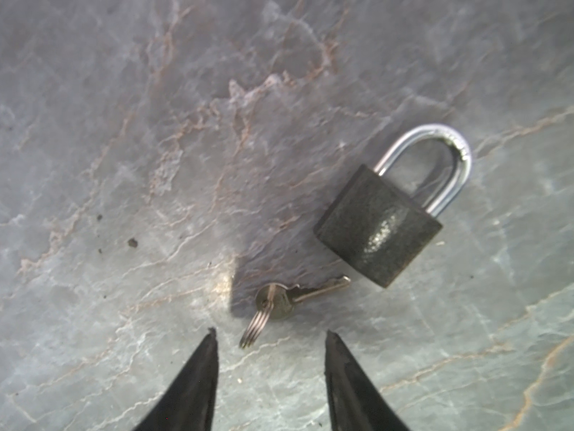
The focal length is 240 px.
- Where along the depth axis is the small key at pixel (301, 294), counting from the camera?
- 10.3 cm
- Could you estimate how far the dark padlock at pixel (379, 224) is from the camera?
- 8.1 cm
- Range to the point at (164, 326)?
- 11.2 cm
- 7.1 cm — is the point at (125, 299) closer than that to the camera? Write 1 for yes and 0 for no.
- 0
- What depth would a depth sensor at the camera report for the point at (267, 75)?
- 8.1 cm
